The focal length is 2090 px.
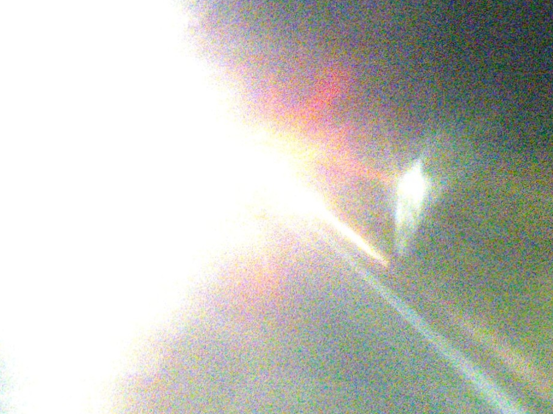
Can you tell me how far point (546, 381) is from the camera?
12.5 m

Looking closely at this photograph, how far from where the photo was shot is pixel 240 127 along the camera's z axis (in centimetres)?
2828

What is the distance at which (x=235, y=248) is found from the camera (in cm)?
2816

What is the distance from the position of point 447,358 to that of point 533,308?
98cm

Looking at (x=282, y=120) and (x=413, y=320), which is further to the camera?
(x=282, y=120)

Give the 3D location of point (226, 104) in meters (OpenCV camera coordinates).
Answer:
(-0.67, -1.38, 28.21)

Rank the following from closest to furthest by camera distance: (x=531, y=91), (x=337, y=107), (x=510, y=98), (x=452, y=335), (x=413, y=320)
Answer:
(x=452, y=335) < (x=413, y=320) < (x=337, y=107) < (x=531, y=91) < (x=510, y=98)

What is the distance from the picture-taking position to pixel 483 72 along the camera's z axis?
5292cm

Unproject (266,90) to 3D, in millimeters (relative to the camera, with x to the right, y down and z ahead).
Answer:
(-138, -1578, 28473)

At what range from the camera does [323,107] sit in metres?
28.3

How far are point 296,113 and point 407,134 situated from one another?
2468 mm

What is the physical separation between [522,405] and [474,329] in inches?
137

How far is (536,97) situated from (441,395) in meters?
33.2

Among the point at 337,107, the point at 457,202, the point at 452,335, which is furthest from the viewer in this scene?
the point at 337,107

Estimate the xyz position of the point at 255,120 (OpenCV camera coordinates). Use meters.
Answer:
(-0.29, -1.17, 28.37)

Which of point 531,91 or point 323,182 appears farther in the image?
point 531,91

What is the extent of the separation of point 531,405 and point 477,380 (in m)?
1.33

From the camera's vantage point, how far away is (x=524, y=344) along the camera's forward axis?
13935 millimetres

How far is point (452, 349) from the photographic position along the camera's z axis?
48.6 ft

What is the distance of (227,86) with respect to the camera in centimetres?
2815

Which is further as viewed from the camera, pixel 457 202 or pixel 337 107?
pixel 337 107

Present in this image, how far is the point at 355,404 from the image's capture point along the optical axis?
11.8m

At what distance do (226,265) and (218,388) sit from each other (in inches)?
629
